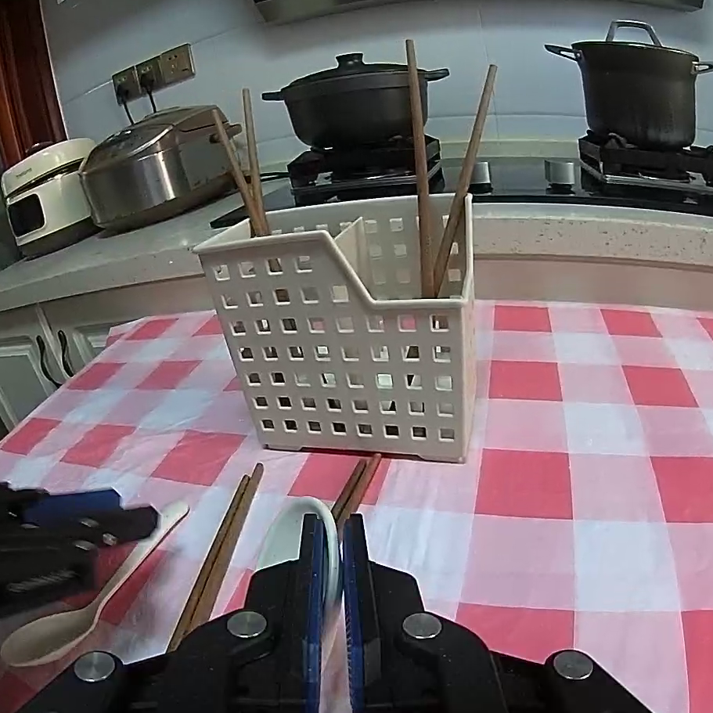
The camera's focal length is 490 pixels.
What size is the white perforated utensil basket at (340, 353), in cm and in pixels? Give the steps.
Physical span ≈ 16.2 cm
Edges: (333, 203), (337, 448)
Span in pixels = √((337 − 333)² + (448 − 203)²) = 245 px
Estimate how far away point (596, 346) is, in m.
0.378
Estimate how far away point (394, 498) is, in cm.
27.8
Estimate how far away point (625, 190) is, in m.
0.492
